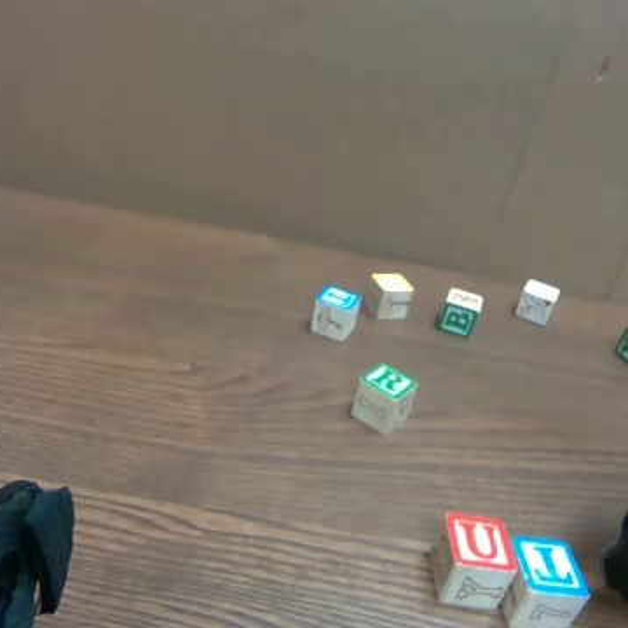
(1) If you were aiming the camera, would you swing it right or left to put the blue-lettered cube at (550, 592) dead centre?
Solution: right
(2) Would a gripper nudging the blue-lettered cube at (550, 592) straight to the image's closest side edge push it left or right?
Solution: right
